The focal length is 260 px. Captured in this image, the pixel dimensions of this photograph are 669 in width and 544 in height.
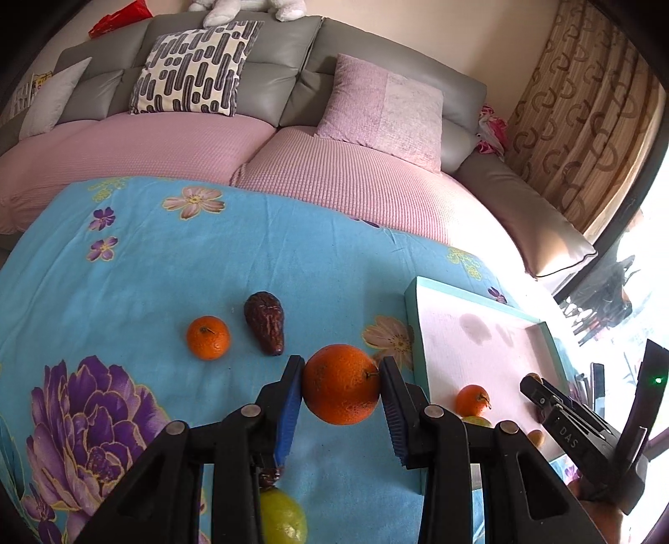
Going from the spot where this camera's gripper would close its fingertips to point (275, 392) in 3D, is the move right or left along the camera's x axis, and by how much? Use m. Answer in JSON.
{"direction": "left", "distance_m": 0.024}

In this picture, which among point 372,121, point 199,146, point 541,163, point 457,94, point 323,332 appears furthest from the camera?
point 541,163

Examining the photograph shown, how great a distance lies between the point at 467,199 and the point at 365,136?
34.5 cm

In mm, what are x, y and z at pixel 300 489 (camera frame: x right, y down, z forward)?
(-27, 138, 143)

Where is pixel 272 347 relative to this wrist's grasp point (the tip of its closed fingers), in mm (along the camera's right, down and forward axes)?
(-53, 7, 69)

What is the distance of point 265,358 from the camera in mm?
203

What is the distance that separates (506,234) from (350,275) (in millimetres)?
575

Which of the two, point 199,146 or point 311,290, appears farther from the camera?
point 199,146

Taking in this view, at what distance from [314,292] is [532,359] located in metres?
0.352

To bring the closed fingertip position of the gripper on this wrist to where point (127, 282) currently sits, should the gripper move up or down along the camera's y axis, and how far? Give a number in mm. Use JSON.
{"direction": "up", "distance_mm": 47}

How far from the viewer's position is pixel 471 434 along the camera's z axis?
0.225 ft

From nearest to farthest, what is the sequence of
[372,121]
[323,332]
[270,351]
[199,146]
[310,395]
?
1. [310,395]
2. [270,351]
3. [323,332]
4. [199,146]
5. [372,121]

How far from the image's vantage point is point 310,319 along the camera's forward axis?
0.799 ft

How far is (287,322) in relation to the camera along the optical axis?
0.764 feet

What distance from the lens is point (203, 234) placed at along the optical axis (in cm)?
26.3

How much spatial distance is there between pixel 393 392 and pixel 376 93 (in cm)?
82.4

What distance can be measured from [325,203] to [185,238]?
24.6 cm

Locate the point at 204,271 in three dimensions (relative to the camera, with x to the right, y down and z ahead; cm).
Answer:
(-13.5, -2.4, 23.3)

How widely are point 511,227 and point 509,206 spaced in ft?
0.282

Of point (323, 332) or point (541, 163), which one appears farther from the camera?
point (541, 163)

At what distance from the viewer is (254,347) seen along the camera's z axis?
0.676 ft

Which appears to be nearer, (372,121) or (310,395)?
(310,395)

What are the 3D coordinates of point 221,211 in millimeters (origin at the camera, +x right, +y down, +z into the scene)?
(-152, -109, 297)

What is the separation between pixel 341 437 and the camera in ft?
0.588

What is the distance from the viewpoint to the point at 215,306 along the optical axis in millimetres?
216

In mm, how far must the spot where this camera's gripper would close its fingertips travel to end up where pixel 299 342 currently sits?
100

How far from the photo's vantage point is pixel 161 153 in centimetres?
35.8
